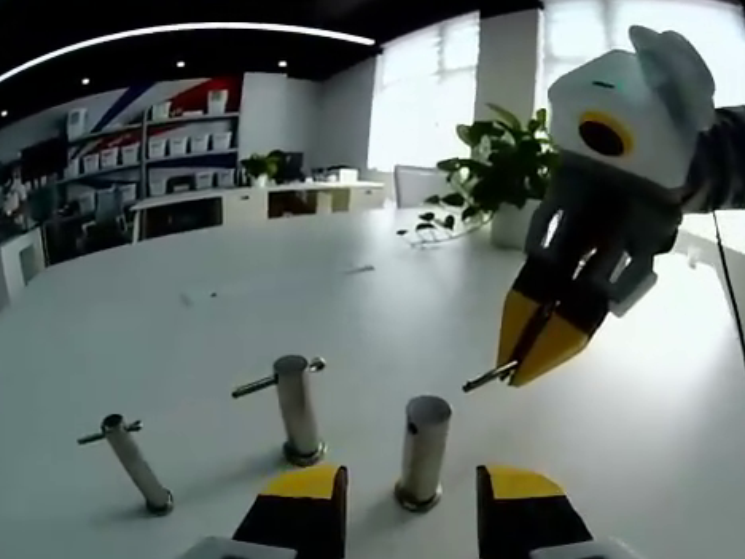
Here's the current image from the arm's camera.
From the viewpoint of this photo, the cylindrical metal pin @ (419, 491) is 155 mm away.
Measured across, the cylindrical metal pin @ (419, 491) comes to 18 mm.
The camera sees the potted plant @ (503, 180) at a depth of 691 mm.
